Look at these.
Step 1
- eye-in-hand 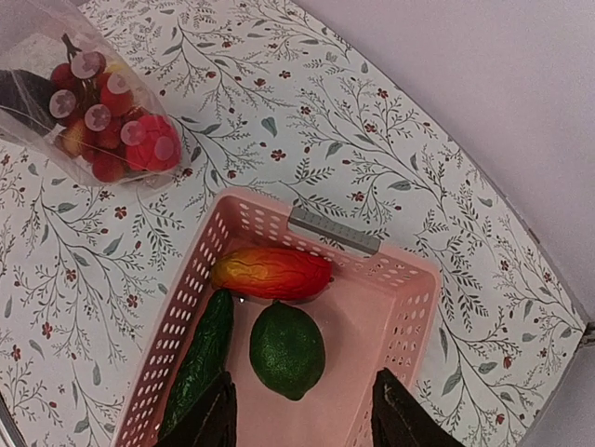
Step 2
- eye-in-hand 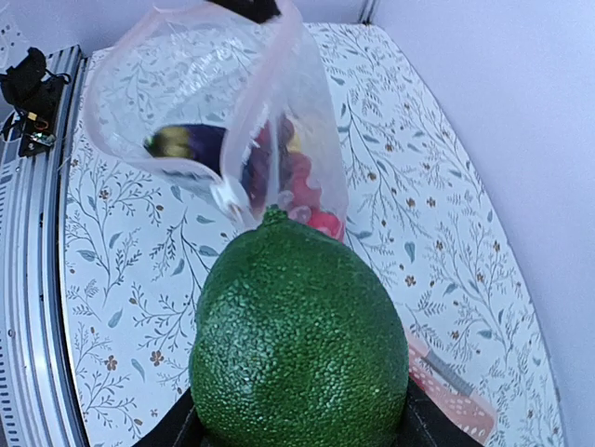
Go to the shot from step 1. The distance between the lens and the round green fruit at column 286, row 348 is 24.6cm.
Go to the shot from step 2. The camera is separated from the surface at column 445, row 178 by 51.2cm.
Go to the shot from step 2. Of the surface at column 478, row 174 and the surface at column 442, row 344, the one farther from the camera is the surface at column 478, row 174.
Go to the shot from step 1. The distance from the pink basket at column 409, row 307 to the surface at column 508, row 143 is 27.4cm.
